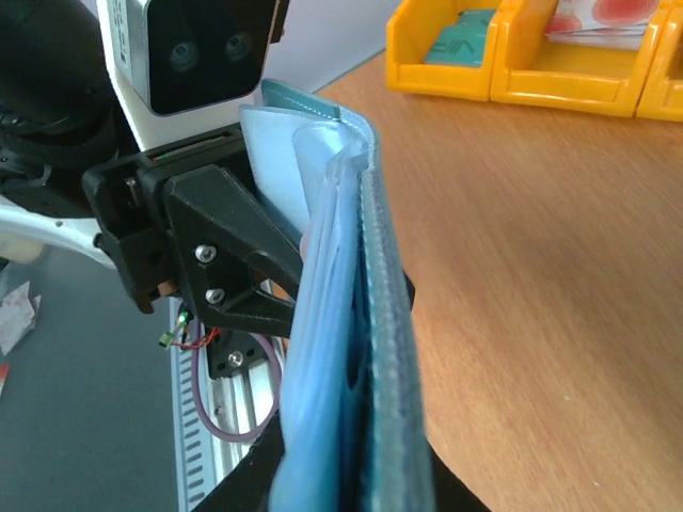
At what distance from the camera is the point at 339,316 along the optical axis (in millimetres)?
75

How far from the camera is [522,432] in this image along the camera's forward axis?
0.950ft

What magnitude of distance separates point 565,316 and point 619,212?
0.315ft

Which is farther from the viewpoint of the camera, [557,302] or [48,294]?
[48,294]

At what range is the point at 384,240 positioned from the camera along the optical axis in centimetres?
8.4

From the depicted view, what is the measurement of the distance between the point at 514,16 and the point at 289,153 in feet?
1.098

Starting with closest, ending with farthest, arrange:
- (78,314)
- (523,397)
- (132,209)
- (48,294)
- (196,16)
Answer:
1. (196,16)
2. (132,209)
3. (523,397)
4. (78,314)
5. (48,294)

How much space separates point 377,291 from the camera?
7.6cm

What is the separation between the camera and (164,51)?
0.397ft

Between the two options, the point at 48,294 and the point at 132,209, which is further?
the point at 48,294

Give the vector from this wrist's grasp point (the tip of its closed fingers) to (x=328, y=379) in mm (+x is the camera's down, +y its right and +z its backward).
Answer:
(-13, -2, 27)

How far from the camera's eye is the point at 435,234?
389mm

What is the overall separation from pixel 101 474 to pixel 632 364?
0.486m

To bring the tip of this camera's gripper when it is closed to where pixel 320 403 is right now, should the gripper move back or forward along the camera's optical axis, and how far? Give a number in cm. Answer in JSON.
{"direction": "back", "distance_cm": 2.9}

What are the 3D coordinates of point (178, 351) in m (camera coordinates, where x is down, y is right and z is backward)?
(0.107, -0.174, -0.456)

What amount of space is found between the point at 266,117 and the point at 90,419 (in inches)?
18.70

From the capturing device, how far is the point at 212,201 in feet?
0.442

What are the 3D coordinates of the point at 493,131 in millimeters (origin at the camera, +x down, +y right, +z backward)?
(-120, 153, -413)

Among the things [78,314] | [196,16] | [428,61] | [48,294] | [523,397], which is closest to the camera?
[196,16]

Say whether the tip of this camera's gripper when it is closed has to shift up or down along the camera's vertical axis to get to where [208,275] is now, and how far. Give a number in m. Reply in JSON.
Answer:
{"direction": "up", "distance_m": 0.025}

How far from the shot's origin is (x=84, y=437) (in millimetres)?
455

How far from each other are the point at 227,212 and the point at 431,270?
0.886ft

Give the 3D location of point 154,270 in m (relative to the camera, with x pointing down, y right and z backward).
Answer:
(0.007, -0.072, -0.163)

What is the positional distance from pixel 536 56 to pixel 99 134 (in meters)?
0.406

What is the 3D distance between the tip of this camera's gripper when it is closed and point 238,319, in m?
0.075

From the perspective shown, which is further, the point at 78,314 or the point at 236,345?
the point at 78,314

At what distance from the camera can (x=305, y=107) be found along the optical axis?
0.453 feet
